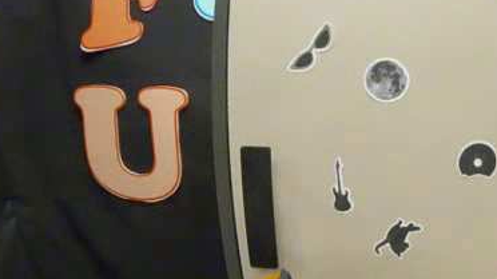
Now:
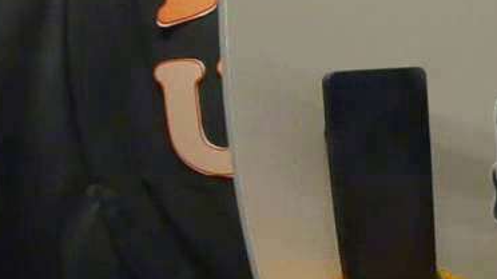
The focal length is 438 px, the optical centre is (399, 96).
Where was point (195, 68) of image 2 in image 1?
[116, 95]
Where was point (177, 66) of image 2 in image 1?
[97, 91]
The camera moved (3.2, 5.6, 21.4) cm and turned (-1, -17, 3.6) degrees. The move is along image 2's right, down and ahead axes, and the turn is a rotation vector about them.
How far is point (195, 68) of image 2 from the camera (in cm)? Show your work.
Match in image 1: (116, 95)
Lens distortion: too large to triangulate
Depth ≈ 86.4 cm
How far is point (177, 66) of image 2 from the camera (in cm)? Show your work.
Match in image 1: (97, 91)
Lens distortion: too large to triangulate
Depth ≈ 87.6 cm
